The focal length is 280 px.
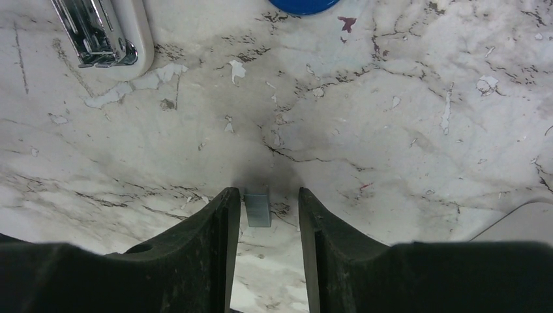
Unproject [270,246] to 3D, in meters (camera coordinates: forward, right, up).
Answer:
(0.176, -0.005, -0.055)

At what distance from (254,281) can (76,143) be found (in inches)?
5.45

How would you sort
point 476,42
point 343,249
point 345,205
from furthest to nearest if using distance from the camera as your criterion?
point 345,205 → point 476,42 → point 343,249

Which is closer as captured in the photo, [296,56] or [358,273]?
[358,273]

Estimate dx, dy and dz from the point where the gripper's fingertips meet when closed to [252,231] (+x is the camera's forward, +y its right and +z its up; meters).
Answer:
(0.020, -0.010, -0.025)

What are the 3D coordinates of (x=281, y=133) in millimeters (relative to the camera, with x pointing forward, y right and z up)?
(132, 1, 12)

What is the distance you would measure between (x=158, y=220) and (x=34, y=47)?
0.343 feet

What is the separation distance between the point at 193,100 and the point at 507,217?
0.170 meters

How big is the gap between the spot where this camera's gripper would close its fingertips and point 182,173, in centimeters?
4.7

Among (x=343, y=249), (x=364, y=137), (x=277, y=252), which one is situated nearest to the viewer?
(x=343, y=249)

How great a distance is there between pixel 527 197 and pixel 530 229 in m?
0.023

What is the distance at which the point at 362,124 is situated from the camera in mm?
127

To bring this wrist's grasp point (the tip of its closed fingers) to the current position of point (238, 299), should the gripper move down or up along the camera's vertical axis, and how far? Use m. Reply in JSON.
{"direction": "down", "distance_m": 0.087}

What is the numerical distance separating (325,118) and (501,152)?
83mm

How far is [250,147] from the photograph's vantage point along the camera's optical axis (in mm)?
138

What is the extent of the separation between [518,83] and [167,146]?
156 mm

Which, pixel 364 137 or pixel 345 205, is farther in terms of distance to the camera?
pixel 345 205

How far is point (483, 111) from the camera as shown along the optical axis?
4.67 inches

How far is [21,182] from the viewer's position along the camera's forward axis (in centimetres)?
16.4

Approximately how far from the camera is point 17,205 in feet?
0.574

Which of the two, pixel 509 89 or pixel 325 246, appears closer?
pixel 325 246

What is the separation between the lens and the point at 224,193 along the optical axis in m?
0.131

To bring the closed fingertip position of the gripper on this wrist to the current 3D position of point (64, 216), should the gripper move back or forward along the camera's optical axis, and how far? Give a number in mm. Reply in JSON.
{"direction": "forward", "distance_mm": 28}

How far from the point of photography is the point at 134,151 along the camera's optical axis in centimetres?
14.5

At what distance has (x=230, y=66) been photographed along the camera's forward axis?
0.118 meters

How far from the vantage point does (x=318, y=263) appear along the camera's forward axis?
0.243ft

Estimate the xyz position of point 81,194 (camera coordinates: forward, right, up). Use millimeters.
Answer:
(165, -116, -22)
